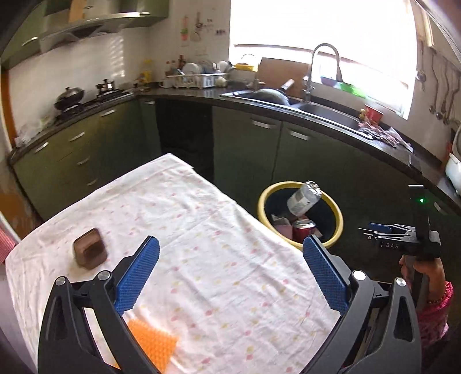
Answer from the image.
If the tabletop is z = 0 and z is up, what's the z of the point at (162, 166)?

around 1.6 centimetres

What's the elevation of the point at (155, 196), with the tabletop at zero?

around 0.0 centimetres

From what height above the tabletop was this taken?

around 25.8 centimetres

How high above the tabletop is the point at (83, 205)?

around 1.8 centimetres

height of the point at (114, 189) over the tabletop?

around 1.5 centimetres

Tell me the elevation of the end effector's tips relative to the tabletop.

around 14.6 centimetres

